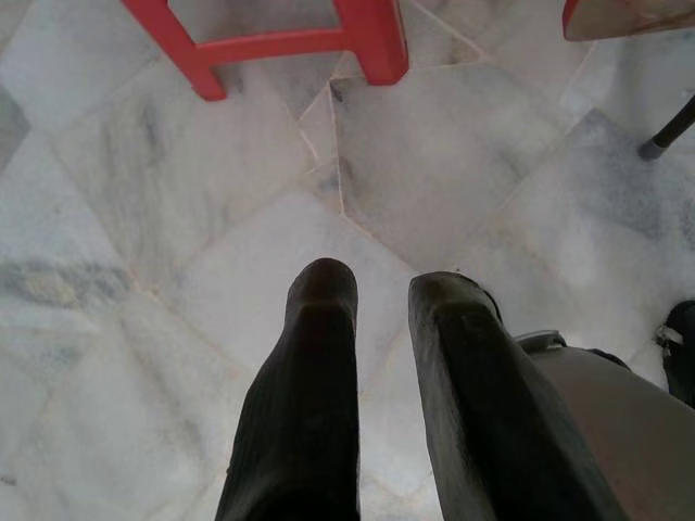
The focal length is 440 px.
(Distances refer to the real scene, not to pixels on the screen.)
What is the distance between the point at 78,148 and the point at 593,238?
0.811 metres

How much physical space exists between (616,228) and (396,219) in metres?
0.296

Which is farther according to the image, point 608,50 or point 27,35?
point 27,35

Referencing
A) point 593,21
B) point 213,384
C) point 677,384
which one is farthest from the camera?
point 213,384

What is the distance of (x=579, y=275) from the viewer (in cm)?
59.9

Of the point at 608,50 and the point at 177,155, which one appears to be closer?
the point at 608,50

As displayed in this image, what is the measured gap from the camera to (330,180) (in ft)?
2.155

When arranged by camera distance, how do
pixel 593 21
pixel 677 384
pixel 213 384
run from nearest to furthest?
pixel 593 21
pixel 677 384
pixel 213 384

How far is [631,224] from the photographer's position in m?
0.588

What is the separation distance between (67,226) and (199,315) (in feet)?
0.919

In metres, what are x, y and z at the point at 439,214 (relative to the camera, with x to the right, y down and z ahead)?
(0.127, -0.066, 0.630)

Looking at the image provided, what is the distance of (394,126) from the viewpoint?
64.2 centimetres

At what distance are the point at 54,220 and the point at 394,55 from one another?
615mm

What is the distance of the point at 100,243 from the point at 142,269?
90mm

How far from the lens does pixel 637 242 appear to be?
58.7 cm

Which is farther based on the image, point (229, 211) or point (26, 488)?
point (26, 488)

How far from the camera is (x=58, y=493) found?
75.3cm

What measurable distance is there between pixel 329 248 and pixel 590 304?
37.0 centimetres

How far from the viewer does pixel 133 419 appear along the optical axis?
72.3cm

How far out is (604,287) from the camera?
0.594 m

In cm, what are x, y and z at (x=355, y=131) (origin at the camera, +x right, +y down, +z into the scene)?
(0.8, -19.0, 65.1)

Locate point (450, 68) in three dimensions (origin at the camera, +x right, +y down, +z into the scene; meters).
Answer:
(0.144, -0.275, 0.630)

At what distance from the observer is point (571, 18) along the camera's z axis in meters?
0.344
